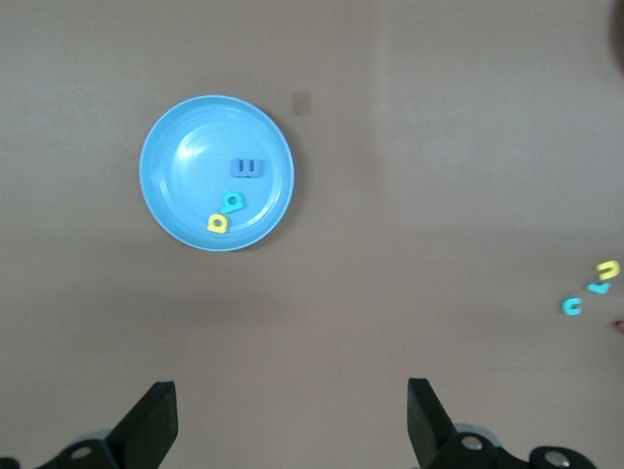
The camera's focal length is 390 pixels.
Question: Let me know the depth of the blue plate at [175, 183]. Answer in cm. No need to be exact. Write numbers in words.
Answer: fifty-two centimetres

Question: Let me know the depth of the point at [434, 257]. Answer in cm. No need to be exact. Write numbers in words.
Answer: fifty-four centimetres

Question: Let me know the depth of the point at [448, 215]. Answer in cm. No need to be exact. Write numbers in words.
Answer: fifty-three centimetres

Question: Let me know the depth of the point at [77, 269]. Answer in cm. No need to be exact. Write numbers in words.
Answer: fifty-five centimetres

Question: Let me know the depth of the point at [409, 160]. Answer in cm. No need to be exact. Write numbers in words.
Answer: fifty-two centimetres

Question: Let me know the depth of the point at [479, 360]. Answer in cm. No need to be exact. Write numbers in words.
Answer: fifty-five centimetres

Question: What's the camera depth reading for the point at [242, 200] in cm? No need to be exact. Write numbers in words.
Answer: fifty-three centimetres

